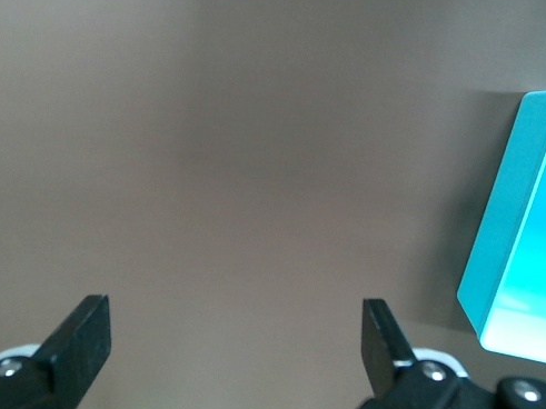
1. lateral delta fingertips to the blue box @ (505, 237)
Approximately 0.293 m to the right.
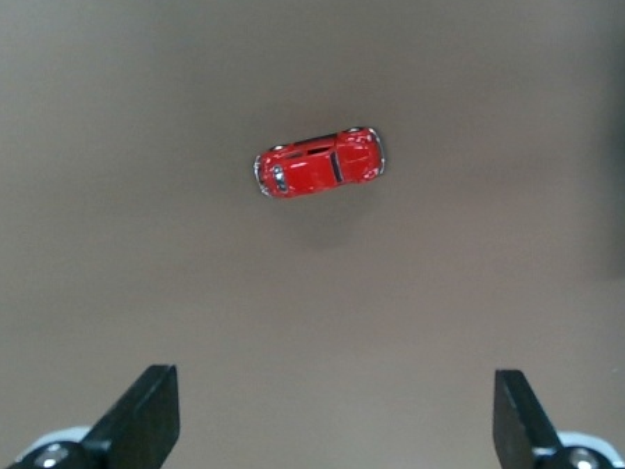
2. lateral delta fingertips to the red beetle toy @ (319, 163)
Approximately 0.034 m to the left.
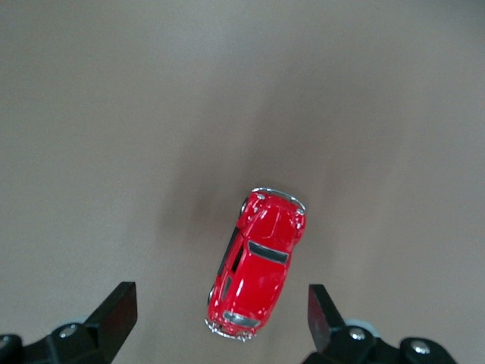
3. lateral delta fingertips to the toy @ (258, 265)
Approximately 0.020 m to the right.
